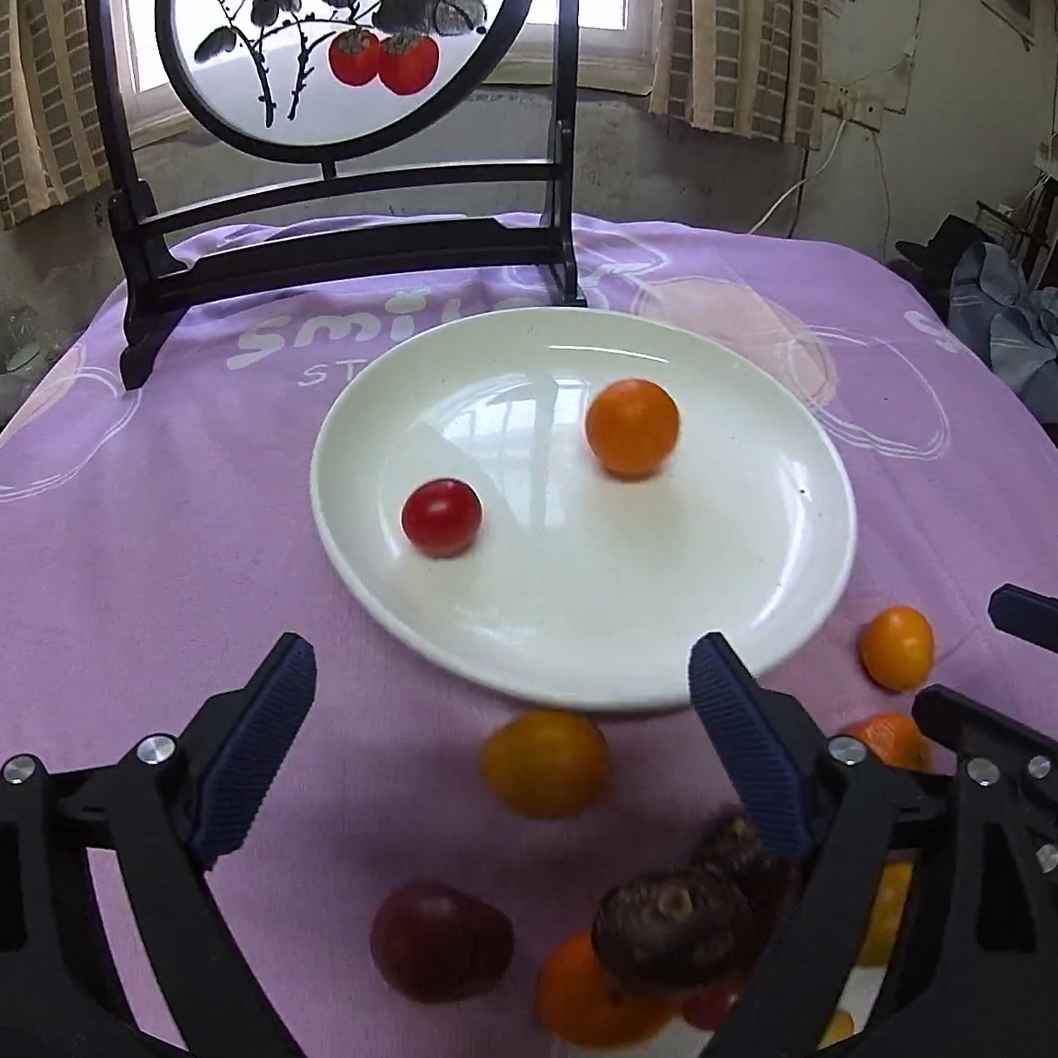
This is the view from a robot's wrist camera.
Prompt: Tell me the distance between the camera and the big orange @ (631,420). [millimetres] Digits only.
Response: 235

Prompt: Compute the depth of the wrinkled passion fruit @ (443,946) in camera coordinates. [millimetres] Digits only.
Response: 104

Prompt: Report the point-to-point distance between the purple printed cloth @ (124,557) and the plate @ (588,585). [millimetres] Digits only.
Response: 228

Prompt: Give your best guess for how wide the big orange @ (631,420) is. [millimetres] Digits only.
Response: 45

